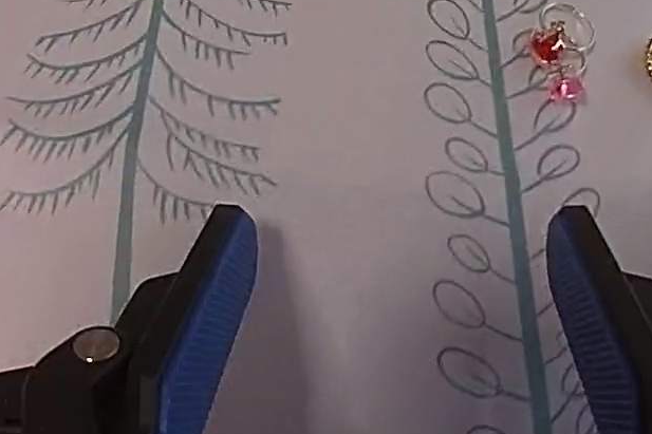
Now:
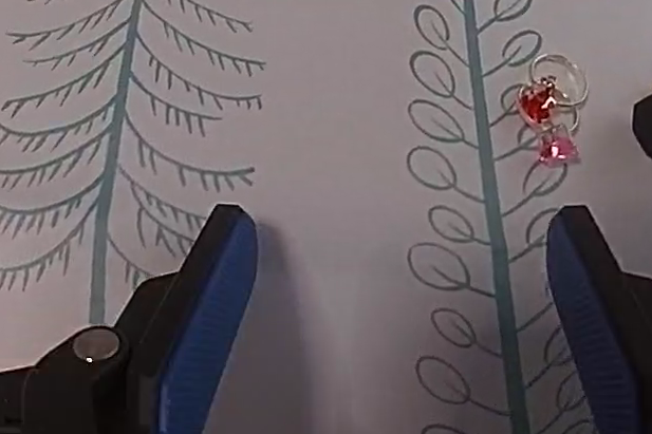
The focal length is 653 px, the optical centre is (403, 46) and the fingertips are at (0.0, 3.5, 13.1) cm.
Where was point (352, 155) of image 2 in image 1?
[372, 89]
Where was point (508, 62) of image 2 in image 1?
[520, 9]
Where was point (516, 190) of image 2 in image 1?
[527, 126]
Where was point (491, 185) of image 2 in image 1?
[504, 120]
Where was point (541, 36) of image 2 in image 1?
out of view
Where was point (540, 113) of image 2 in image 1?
[550, 54]
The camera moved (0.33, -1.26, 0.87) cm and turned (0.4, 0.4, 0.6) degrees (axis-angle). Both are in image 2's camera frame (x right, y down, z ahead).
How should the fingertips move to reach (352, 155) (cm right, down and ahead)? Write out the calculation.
In image 1: (372, 89)
Lens distortion: small
With the camera's turn undone = (372, 89) rotated by (-0.4, -0.4, -0.6) degrees = (368, 94)
Shift in y = 94 - 155 = -61 px
Pixels from centre = 94 - 46 = 48 px
Depth = (focal length * move down - pixels from centre * move ahead) / shift = (653 * (-1.26) - 48 * 0.87) / (-61) = (-822.78 - 41.76) / (-61) = -864.54 / (-61) = 14.2 cm
Right of the camera = (x - centre x) * depth / focal length = (352 - 403) * 14.2 / 653 = -1.1 cm
Down from the camera = (y - centre y) * depth / focal length = (155 - 46) * 14.2 / 653 = 2.4 cm
From the fingertips = (right, down, depth) - fingertips = (-1.1, 2.4, 14.2) - (0.0, 3.5, 13.1) = (-1.1, -1.1, 1.1) cm
If I closed now, would that point be between the fingertips? maybe
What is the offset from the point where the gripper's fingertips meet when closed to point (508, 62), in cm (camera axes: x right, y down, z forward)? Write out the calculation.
In image 1: (520, 9)
Lens distortion: small
With the camera's turn undone = (520, 9) rotated by (-0.4, -0.4, -0.6) degrees = (515, 12)
Shift in y = 12 - 62 = -50 px
Pixels from centre = 12 - 46 = -34 px
Depth = (focal length * move down - pixels from centre * move ahead) / shift = (653 * (-1.26) - (-34) * 0.87) / (-50) = (-822.78 - (-29.58)) / (-50) = -793.2 / (-50) = 15.9 cm
Right of the camera = (x - centre x) * depth / focal length = (508 - 403) * 15.9 / 653 = 2.6 cm
Down from the camera = (y - centre y) * depth / focal length = (62 - 46) * 15.9 / 653 = 0.4 cm
From the fingertips = (right, down, depth) - fingertips = (2.6, 0.4, 15.9) - (0.0, 3.5, 13.1) = (2.6, -3.1, 2.8) cm
If I closed now, would that point be between the fingertips? no
